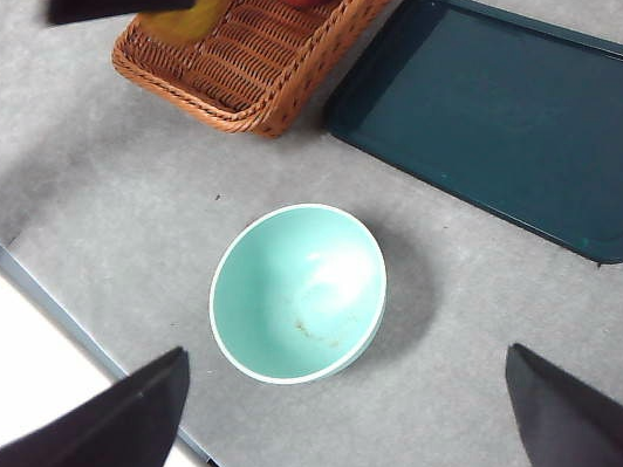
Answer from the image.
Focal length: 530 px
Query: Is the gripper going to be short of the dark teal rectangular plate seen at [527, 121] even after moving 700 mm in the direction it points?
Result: Nope
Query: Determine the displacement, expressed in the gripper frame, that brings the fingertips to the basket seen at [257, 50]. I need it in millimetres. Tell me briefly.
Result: It needs 85 mm left, 55 mm up and 421 mm forward.
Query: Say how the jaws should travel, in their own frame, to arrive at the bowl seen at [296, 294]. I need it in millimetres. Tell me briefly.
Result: You'd move 38 mm left, 111 mm down and 248 mm forward.
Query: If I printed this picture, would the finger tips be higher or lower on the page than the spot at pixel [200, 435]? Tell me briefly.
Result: In the picture, the finger tips appear higher than the spot at pixel [200, 435].
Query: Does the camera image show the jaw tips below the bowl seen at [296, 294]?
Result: Yep.
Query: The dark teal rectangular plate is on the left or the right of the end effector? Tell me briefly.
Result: From what I can see, right.
